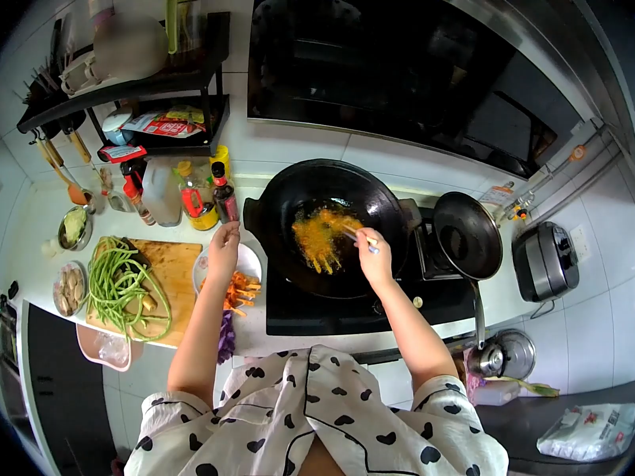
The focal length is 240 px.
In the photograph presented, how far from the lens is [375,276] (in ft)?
1.50

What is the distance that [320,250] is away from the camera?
61.5 centimetres

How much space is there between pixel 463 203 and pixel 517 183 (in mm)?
416

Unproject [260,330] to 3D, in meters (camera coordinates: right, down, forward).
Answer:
(-0.148, 0.242, 0.590)

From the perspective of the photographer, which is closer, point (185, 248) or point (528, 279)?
point (185, 248)

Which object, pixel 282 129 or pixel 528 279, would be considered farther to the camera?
pixel 528 279

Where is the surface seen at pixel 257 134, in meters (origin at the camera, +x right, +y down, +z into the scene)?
(-0.162, -0.275, 0.596)

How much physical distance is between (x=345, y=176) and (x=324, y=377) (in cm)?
50.0

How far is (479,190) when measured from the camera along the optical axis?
812 millimetres

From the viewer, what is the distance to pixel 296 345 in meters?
0.60

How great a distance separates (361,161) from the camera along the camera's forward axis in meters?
0.71

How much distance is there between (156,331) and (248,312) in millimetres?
264

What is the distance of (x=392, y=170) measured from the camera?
740 mm

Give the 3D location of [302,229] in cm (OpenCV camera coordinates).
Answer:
(-4.0, -2.2, 63.2)

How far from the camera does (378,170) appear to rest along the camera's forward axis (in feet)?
2.40

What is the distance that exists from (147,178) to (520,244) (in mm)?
1385

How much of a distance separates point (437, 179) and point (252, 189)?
64.4 cm

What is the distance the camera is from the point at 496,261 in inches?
26.10

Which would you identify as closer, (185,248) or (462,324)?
(185,248)

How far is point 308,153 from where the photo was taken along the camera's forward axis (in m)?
0.68

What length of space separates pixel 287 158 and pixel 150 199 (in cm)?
41.4
